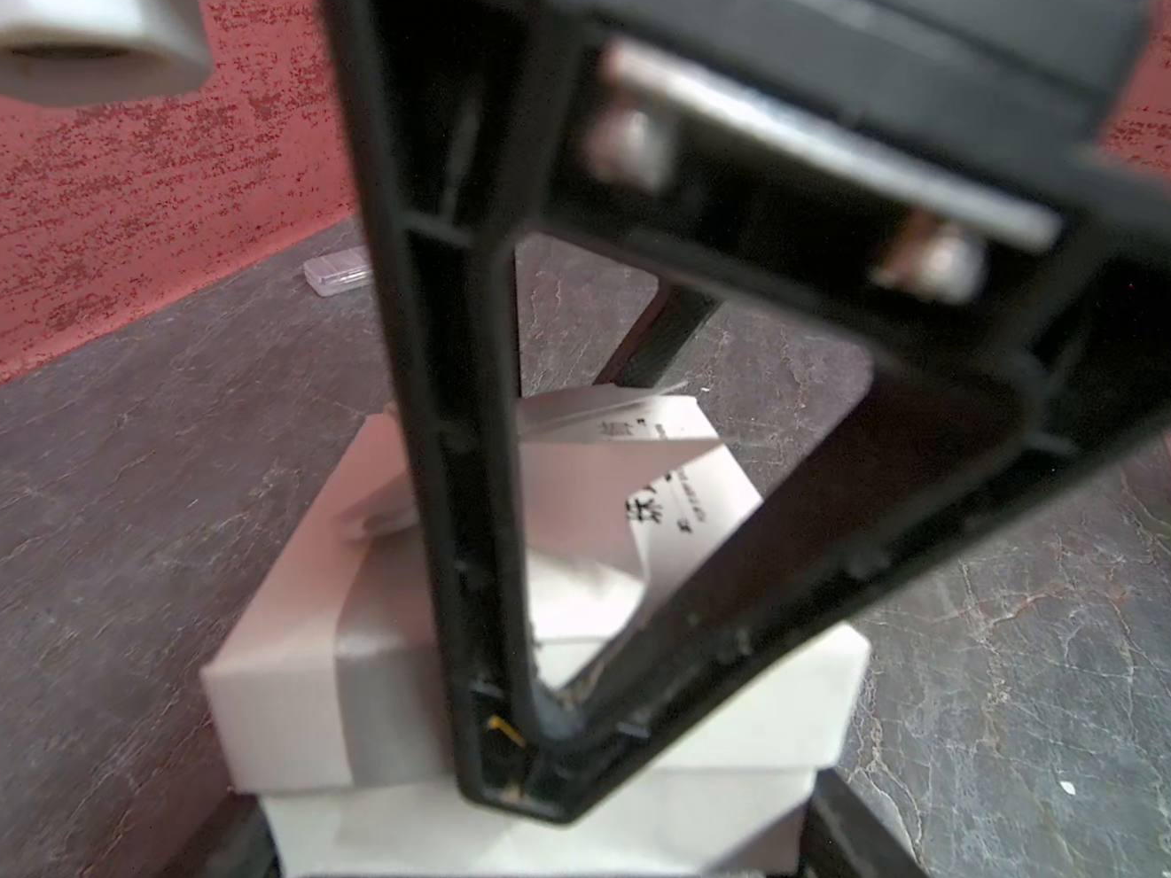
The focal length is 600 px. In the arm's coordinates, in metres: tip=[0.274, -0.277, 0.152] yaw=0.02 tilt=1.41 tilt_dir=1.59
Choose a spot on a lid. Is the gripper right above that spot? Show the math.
Lid: pixel (313, 670)
Going straight down, the gripper lands: below the picture
Error right in the picture ≈ -0.025 m
Error up in the picture ≈ -0.008 m (measured parallel to the ground, though from here the point appears above the landing spot)
Picture right, in the arm's axes = (cos(yaw), sin(yaw)) = (cos(0.02), sin(0.02)) = (1.000, 0.020)
Picture up, in the arm's axes = (-sin(yaw), cos(yaw)) = (-0.020, 1.000)
Move = error right · picture right + error up · picture up = -0.025 · (1.000, 0.020) + (-0.008) · (-0.020, 1.000) = (-0.025, -0.009) m
Target = tip + move = (0.274, -0.277) + (-0.025, -0.009) = (0.249, -0.286) m
Distance to move = √((-0.025)² + (-0.009)²) = 0.027 m
Lined up (within 0.02 m)? 0.027 ≥ 0.02, so no
